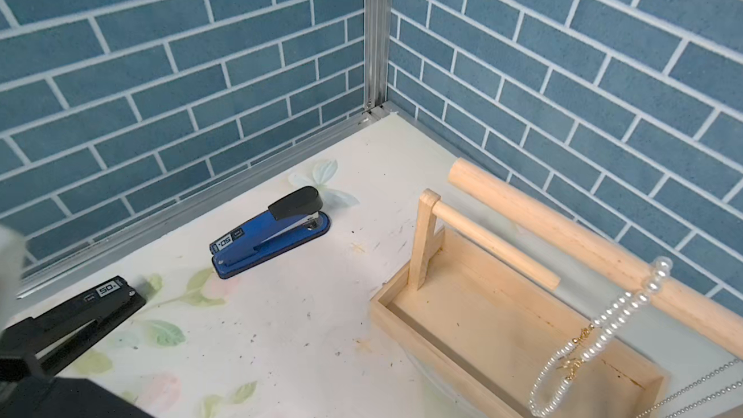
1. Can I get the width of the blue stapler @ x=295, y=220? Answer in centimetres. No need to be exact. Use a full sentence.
To grasp the blue stapler @ x=295, y=220, the gripper must open about 6 centimetres.
